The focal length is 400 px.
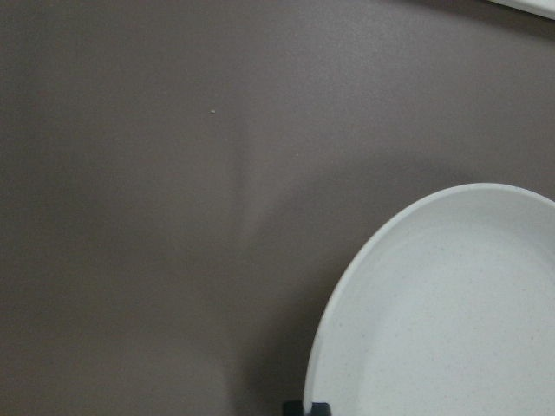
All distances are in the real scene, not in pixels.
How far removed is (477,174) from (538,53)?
96 mm

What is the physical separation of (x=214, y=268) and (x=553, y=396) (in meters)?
0.196

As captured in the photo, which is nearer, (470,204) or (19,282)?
(19,282)

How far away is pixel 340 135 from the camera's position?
8.65 inches

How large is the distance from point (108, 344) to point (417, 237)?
15.4 centimetres

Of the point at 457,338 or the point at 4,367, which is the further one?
the point at 457,338

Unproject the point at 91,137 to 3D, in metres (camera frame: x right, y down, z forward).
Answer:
(-0.089, -0.035, 0.193)

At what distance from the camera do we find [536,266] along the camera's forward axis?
21.8cm

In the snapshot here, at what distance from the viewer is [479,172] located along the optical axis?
9.28 inches

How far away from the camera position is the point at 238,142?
208 mm

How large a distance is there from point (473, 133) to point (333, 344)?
15.0 cm

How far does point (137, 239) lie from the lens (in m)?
0.192

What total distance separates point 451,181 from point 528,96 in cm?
8.0

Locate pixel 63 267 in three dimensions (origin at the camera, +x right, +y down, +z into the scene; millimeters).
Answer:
(-98, 26, 184)

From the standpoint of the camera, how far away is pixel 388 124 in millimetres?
227

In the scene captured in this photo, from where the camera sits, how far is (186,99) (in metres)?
0.204

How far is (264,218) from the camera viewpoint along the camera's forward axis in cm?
20.5

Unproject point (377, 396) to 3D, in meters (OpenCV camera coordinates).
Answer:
(0.047, 0.088, 0.189)

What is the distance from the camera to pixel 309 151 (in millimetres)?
215

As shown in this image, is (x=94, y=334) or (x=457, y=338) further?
(x=457, y=338)

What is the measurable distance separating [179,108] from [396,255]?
130mm
